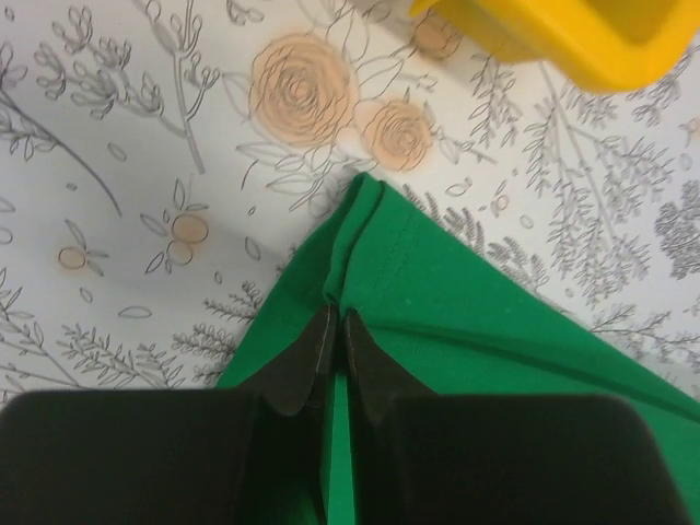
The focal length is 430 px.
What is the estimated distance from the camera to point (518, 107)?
7.00 inches

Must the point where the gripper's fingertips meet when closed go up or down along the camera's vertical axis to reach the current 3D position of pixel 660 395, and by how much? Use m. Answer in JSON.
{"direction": "down", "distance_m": 0.055}

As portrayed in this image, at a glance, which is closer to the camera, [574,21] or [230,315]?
[574,21]

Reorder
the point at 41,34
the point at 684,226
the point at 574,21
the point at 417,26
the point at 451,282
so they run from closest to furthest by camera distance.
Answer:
the point at 574,21
the point at 41,34
the point at 417,26
the point at 451,282
the point at 684,226

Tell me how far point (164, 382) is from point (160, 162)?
3.45 inches

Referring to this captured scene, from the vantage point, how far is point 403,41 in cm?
15.9

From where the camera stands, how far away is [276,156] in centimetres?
16.0

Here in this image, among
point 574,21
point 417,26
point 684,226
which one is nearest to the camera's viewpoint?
point 574,21

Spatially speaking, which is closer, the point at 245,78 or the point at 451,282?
the point at 245,78

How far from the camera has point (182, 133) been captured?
15.0cm

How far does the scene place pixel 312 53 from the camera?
153mm

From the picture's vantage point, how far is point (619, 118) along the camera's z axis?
0.625ft

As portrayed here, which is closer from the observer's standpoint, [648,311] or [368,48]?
[368,48]

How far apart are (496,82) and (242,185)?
11.0 centimetres

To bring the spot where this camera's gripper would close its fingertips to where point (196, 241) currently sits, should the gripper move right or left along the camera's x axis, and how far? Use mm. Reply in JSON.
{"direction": "left", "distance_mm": 53}

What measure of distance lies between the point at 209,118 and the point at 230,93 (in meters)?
0.011

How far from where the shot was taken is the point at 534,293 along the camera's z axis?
20.6 centimetres

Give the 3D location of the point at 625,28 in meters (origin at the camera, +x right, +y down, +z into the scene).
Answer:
(0.079, -0.066, 0.118)

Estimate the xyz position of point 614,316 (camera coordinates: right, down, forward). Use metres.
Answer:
(0.143, 0.026, 0.223)

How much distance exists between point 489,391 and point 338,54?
0.549ft

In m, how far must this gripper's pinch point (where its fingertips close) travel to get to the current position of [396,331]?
0.051

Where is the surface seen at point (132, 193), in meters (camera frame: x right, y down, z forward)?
(-0.074, -0.026, 0.152)

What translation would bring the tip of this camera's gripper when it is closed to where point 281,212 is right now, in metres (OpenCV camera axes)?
(-0.022, -0.039, 0.017)

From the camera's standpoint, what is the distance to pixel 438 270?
0.186m

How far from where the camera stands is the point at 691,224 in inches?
8.58

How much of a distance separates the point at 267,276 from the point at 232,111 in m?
0.063

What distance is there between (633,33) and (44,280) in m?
0.204
